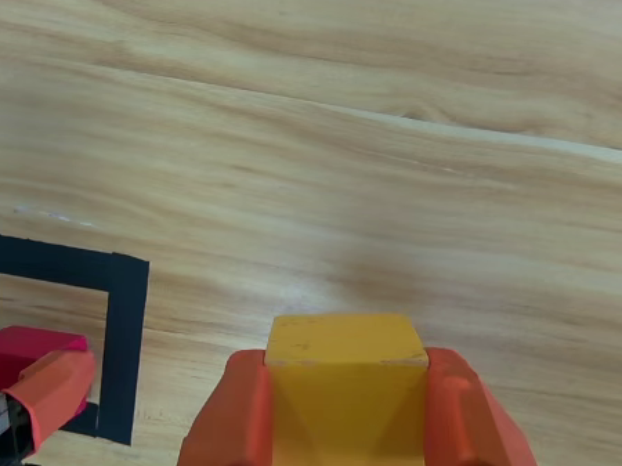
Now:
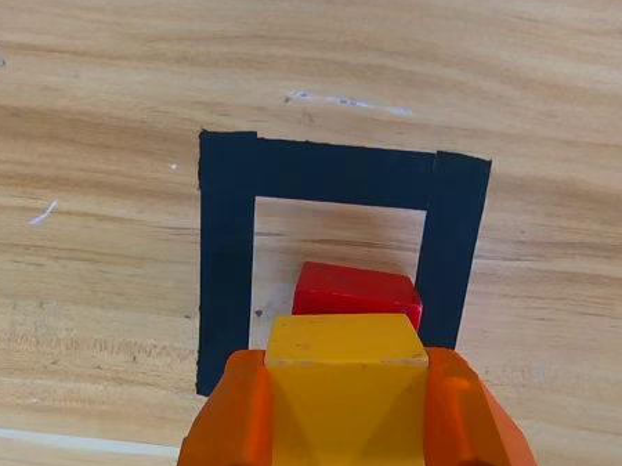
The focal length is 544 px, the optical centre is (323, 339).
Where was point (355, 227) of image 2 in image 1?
[62, 299]
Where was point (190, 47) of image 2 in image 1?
out of view
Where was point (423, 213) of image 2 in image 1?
[106, 293]
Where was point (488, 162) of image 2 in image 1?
[147, 262]
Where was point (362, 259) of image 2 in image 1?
[68, 322]
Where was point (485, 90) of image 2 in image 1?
[141, 215]
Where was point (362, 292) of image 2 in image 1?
[27, 342]
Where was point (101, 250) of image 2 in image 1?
out of view
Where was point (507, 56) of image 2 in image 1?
[153, 194]
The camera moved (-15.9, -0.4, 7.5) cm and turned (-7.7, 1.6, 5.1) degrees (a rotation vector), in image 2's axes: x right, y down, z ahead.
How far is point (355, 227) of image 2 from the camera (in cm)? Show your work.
Same point in image 1: (62, 299)
Lens distortion: small
Corrected for the turn = (62, 299) rotated by (7.7, -1.6, -5.1) degrees = (33, 248)
Parallax in x = 33 − 355 = -322 px
Pixels from centre = 33 − 323 = -290 px
Depth = (focal length × move right − pixels from centre × move ahead) / parallax = (544 × (-15.9) − (-290) × 7.5) / (-322) = (-8649.6 − (-2175)) / (-322) = -6474.6 / (-322) = 20.1 cm
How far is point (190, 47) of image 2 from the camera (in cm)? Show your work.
Same point in image 1: out of view, so can't triangulate
Estimated depth ≈ 18.0 cm
